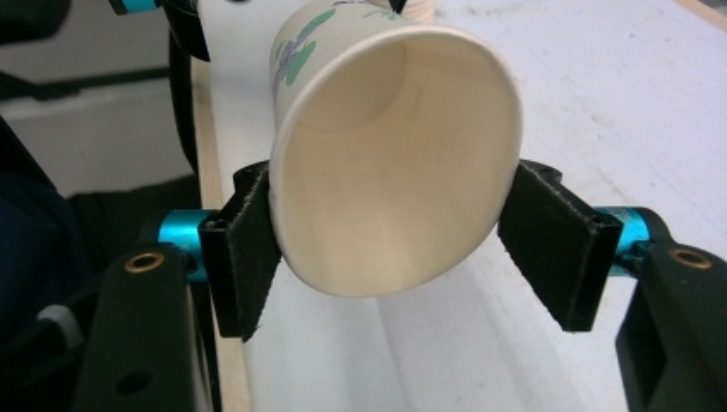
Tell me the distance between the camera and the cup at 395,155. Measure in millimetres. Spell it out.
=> One hundred thirty-two millimetres.
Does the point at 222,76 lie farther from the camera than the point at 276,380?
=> Yes.
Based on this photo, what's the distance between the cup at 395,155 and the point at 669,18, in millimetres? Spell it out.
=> Four hundred forty-five millimetres.
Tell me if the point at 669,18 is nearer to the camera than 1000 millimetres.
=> Yes.
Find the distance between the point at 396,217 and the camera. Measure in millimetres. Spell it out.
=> One hundred twenty millimetres.
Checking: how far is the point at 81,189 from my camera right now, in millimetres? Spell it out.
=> One thousand sixty-three millimetres.
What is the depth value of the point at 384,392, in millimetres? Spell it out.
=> One hundred eighty-five millimetres.
